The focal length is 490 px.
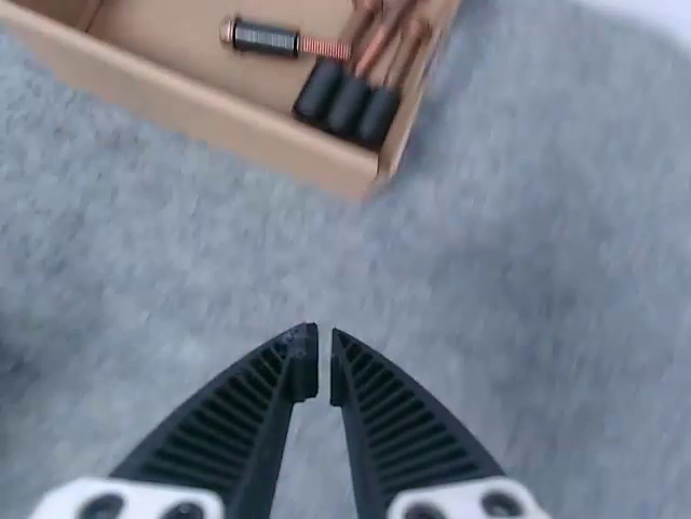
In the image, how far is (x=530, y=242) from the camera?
0.30 metres

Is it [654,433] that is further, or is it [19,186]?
[654,433]

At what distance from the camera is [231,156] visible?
11.07 inches

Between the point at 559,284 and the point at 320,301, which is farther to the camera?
the point at 559,284

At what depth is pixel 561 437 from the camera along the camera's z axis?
0.29 metres

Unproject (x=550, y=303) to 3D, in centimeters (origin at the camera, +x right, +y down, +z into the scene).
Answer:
(11.8, 2.6, 29.6)

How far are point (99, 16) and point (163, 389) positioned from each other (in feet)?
0.70

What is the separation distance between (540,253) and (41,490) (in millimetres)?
305

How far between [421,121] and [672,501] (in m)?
0.27

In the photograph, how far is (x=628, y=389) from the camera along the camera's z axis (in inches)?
11.63

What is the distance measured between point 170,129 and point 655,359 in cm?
32.1

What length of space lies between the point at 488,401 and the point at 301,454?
0.363 ft

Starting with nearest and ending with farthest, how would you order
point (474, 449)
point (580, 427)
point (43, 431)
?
point (474, 449)
point (43, 431)
point (580, 427)

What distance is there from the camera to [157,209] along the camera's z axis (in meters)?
0.27

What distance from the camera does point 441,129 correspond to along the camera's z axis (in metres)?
0.30

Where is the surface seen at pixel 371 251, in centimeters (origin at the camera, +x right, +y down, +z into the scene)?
(0.9, -0.5, 28.6)

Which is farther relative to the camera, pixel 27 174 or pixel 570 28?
pixel 570 28

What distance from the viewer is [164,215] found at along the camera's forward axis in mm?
272

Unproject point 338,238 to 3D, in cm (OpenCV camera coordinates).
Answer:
(-1.0, -1.3, 28.4)

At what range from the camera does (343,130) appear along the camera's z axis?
279mm

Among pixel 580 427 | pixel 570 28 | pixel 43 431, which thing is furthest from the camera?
pixel 570 28

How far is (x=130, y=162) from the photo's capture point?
0.898 ft

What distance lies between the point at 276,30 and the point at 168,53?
6.4cm
